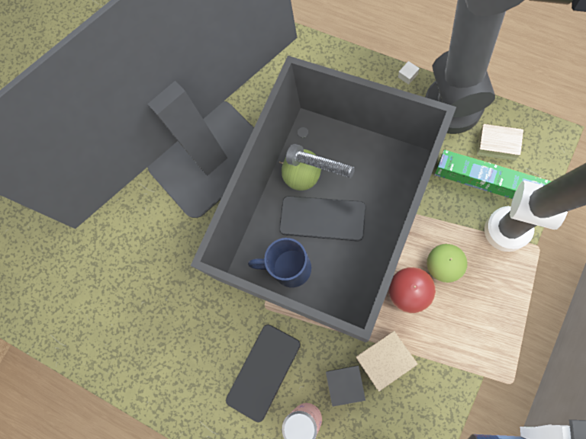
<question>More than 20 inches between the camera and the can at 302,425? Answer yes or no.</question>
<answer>yes</answer>
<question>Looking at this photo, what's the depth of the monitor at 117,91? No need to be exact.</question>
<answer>27 inches</answer>
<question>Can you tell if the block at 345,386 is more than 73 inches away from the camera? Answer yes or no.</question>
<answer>no</answer>
